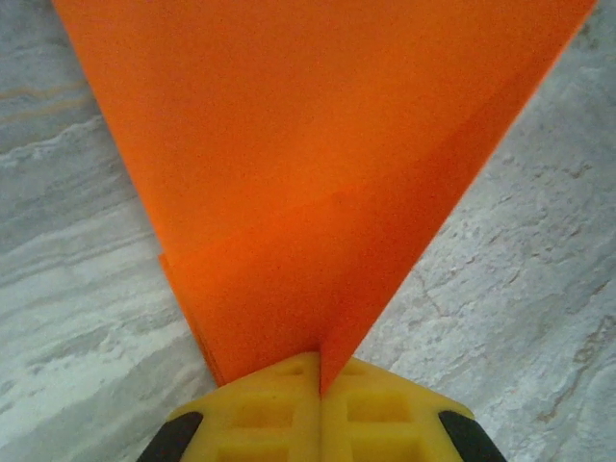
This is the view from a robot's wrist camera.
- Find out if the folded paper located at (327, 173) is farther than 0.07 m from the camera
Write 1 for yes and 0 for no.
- 1
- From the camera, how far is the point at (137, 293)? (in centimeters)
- I'd say 7.7 cm.
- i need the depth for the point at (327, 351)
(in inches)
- Roughly 3.4 in.
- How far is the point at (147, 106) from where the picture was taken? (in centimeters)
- Around 7.3 cm.
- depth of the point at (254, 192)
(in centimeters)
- Its depth is about 8.4 cm.
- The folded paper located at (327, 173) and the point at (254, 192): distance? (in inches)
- Straight line: 0.7 in.
